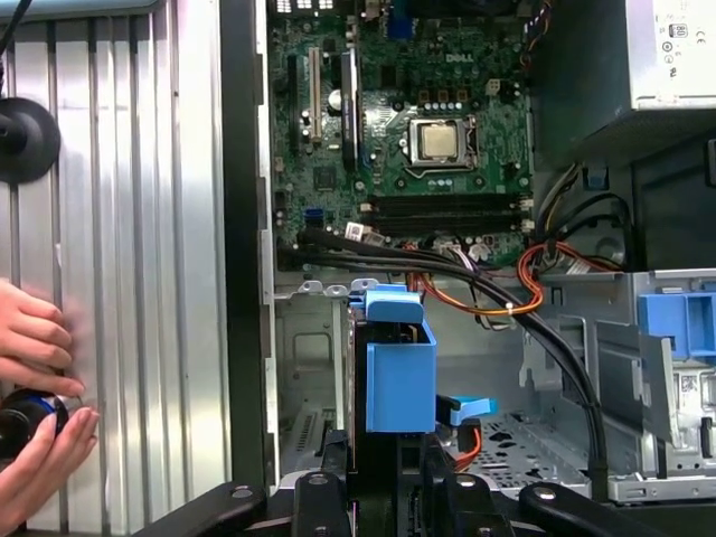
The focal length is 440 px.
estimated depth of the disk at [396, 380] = 0.12 metres
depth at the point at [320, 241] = 0.35 metres
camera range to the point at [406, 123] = 0.42 metres
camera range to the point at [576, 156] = 0.39 metres
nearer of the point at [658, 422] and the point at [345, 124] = the point at [658, 422]
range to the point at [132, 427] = 0.42 metres
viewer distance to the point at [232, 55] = 0.26 metres
